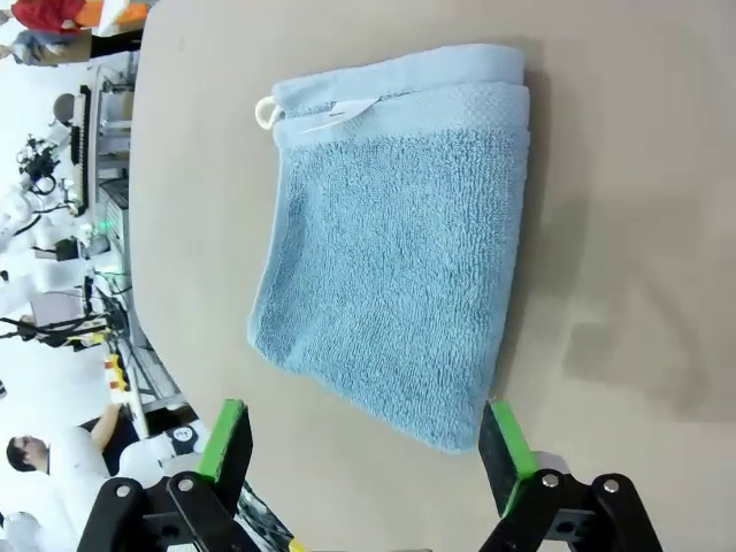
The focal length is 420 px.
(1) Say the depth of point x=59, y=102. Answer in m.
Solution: approximately 2.36m
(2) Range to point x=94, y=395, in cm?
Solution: approximately 283cm
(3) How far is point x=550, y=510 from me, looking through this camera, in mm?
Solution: approximately 77mm
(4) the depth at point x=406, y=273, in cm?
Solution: approximately 20cm
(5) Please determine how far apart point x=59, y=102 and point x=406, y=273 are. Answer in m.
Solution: approximately 3.54m
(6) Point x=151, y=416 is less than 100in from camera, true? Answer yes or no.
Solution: yes
